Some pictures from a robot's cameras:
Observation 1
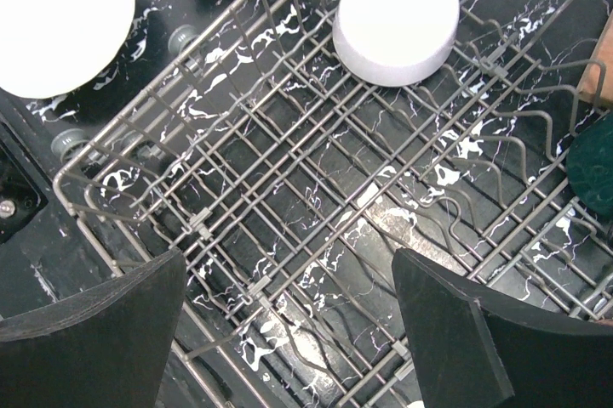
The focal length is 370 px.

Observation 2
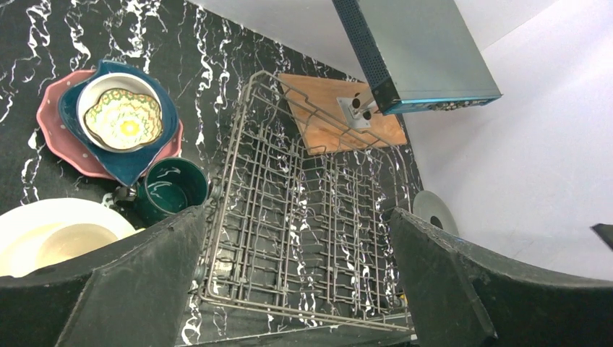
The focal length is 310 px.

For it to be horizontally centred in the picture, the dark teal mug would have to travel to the right.
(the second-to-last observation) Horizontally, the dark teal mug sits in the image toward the right.
